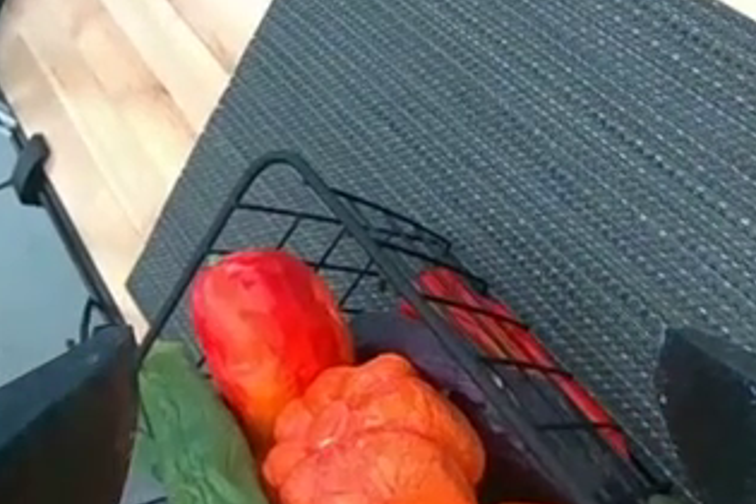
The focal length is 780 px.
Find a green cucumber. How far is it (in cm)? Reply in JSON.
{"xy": [202, 457], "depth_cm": 27.8}
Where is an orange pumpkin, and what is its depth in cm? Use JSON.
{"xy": [373, 466], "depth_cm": 25.5}
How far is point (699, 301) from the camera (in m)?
0.31
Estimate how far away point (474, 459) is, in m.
0.27
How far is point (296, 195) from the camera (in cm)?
46.1
